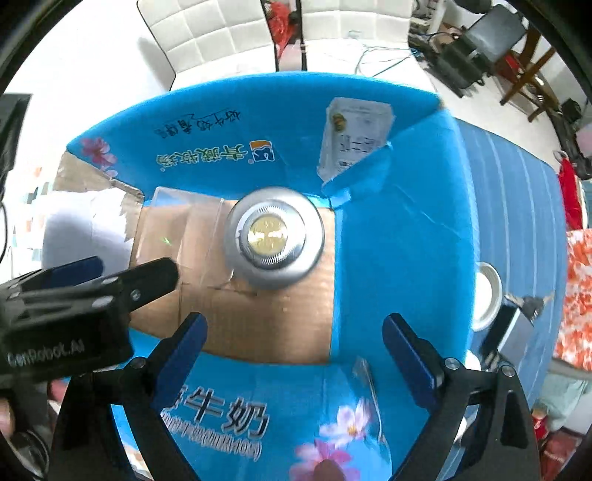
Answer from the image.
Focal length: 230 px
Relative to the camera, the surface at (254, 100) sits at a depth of 11.0 centimeters.
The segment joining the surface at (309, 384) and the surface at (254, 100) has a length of 21.1 centimeters.
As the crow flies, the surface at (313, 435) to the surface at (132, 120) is 26.8 centimeters.
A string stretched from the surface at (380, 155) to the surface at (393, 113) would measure 3.4 centimeters.
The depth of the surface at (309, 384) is 16.7 centimeters.
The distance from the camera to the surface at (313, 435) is 12.7 centimeters.
